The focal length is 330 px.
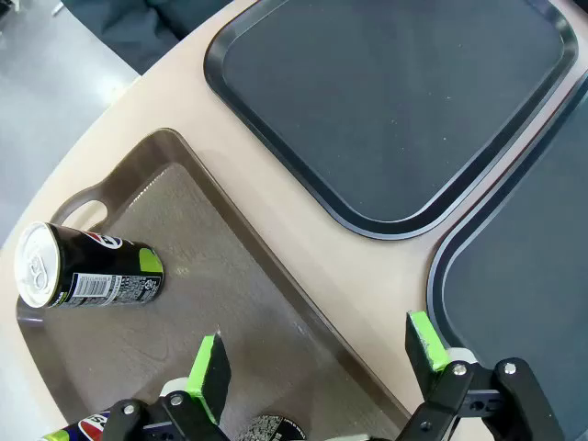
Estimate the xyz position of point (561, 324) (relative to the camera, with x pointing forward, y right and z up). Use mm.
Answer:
(207, 226, -84)

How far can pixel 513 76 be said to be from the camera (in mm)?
238

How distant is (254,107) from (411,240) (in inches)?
6.69

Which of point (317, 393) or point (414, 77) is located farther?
point (414, 77)

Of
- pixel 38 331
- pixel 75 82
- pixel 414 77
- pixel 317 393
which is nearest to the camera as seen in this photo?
pixel 317 393

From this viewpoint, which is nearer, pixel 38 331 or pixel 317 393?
pixel 317 393

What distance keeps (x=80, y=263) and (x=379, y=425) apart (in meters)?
0.239

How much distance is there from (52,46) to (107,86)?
66.6 centimetres

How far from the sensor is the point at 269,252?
0.823 ft

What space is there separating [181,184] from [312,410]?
0.215 m

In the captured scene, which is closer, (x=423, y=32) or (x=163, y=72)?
(x=423, y=32)

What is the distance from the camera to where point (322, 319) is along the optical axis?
238 mm

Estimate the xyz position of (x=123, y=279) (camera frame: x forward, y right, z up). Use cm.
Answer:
(20.7, -11.7, -3.8)

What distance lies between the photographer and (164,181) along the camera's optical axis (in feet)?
0.912

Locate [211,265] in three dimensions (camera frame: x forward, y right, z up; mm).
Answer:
(259, -65, -33)

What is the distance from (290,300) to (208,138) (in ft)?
0.512

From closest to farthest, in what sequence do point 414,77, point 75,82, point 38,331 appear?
point 414,77 < point 38,331 < point 75,82

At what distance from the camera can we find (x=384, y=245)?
0.244 m

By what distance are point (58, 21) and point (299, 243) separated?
2.025 metres

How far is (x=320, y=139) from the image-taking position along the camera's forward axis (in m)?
0.260

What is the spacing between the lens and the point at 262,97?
0.902 ft

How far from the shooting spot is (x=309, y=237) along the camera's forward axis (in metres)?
0.255

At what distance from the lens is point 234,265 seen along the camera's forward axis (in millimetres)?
256
